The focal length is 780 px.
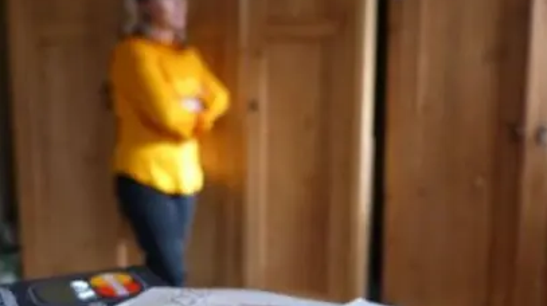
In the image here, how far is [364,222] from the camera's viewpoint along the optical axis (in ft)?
8.09

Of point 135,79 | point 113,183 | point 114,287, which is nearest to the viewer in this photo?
point 114,287

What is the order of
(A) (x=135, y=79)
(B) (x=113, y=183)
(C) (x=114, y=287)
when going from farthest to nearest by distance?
1. (B) (x=113, y=183)
2. (A) (x=135, y=79)
3. (C) (x=114, y=287)

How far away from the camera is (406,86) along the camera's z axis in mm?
2441

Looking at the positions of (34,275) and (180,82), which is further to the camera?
(34,275)

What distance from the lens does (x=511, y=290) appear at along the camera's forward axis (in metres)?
2.43

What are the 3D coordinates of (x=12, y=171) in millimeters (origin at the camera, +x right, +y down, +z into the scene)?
(-1019, 71, 3003)

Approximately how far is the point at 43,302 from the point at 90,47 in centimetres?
188

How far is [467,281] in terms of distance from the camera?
2478 mm

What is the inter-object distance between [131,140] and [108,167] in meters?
0.38

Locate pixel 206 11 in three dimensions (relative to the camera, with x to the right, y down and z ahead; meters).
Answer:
(-0.22, -0.45, 2.50)

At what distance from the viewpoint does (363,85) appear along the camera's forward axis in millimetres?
2376

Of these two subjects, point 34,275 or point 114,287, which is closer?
point 114,287

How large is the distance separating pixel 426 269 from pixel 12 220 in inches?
63.5

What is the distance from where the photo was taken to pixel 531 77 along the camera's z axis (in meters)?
2.32

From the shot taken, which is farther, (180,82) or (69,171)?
(69,171)

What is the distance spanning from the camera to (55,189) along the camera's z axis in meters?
2.76

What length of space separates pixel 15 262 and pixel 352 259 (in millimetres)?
1294

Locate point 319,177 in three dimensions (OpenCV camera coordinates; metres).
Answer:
(0.14, 0.08, 2.48)

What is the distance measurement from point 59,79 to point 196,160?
62cm

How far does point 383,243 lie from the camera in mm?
2553

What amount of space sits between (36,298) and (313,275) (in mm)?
1712

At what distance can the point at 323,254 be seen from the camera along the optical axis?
2.52 meters
